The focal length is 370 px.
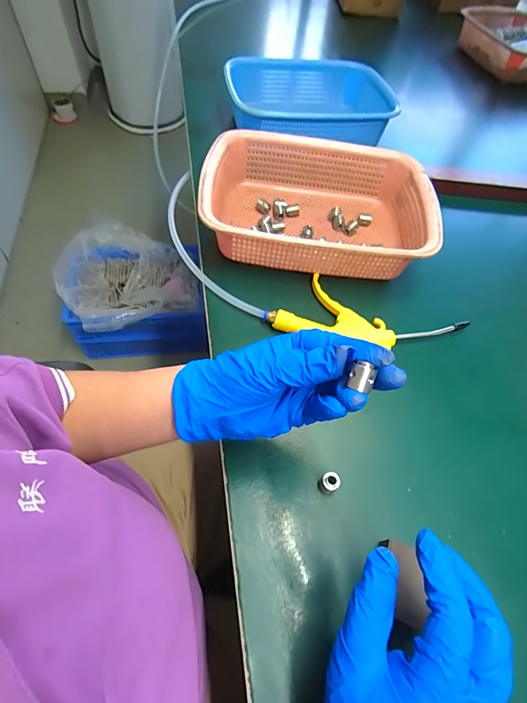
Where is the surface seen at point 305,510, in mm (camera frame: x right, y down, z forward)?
(37, 141, 329)

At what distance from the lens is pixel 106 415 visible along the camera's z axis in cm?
30.1

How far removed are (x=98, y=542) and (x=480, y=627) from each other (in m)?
0.22

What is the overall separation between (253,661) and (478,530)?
22.1 centimetres

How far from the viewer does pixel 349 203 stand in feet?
1.88

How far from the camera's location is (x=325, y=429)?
0.37 metres

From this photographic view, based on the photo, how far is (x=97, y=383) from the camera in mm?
319

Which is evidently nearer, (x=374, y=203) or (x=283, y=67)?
(x=374, y=203)

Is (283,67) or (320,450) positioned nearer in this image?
(320,450)

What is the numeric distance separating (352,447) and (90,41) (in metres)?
2.75

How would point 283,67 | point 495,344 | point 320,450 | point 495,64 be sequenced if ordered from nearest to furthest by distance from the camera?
point 320,450, point 495,344, point 283,67, point 495,64

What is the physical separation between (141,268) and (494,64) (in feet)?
3.53

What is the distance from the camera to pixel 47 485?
0.707ft

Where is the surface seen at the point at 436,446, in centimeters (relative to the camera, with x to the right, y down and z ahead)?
(17.4, 9.6, 37.5)

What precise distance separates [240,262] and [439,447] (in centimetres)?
31.3

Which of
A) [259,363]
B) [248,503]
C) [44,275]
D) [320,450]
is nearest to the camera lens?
[259,363]

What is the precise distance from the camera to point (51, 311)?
1.41m

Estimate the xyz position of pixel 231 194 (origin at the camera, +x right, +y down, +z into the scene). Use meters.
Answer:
(-0.046, -0.227, 0.540)

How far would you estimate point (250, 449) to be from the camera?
1.142 ft

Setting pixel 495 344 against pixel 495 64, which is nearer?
pixel 495 344

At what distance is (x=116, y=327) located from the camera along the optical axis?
1.05 meters

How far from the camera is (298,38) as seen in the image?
1.21 metres

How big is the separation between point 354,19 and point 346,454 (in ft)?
4.24
